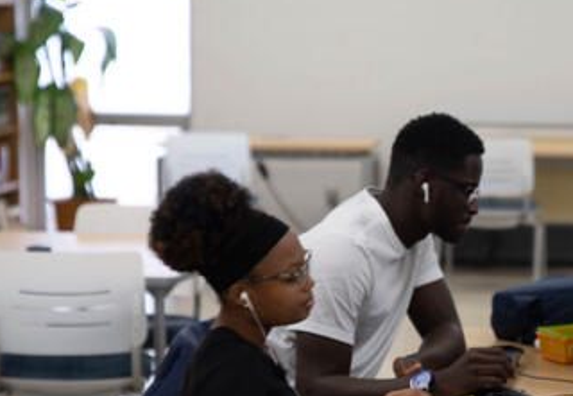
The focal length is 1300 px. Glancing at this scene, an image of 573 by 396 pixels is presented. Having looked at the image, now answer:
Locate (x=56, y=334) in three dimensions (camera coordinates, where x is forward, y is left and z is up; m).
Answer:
(3.78, 0.66, -0.39)

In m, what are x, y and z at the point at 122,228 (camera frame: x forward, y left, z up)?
(4.96, 0.61, -0.12)

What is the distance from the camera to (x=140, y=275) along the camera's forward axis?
12.5 ft

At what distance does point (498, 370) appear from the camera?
2854 millimetres

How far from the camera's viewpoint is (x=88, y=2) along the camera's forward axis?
9.07 m

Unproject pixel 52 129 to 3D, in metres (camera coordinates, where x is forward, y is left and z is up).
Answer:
(8.04, 1.41, 0.41)

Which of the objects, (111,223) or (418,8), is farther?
(418,8)

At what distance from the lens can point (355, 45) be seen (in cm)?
845

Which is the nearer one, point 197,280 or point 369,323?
point 369,323

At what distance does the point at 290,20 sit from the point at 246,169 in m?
2.11

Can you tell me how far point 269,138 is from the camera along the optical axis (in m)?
8.47

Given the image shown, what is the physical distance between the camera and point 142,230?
493 centimetres

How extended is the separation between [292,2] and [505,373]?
592cm

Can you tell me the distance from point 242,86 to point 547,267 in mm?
2321

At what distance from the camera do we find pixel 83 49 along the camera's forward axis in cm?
806

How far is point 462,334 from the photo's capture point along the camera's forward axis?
10.9ft

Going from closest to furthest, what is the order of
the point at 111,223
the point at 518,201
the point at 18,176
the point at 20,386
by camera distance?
1. the point at 20,386
2. the point at 111,223
3. the point at 518,201
4. the point at 18,176

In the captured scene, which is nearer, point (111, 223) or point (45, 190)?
point (111, 223)

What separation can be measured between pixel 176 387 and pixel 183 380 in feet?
0.51

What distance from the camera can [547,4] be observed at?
818 centimetres

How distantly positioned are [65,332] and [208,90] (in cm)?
502

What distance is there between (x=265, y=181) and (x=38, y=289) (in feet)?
14.4

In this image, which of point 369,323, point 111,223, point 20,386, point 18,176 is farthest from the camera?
point 18,176
